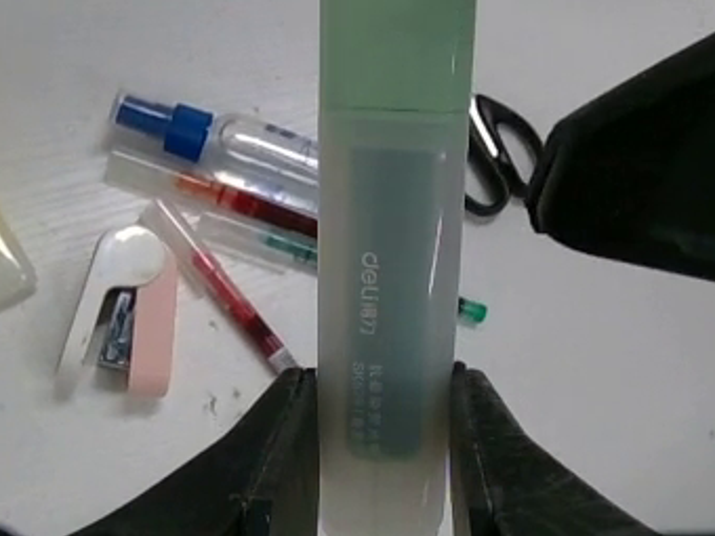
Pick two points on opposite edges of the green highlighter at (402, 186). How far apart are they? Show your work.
Real size ≈ 2.2 cm
Opposite edges: (320, 184), (463, 188)
Size in pixels = √((463 − 320)² + (188 − 184)²) = 143 px
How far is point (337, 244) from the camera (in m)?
0.131
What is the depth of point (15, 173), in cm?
33.9
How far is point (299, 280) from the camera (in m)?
0.376
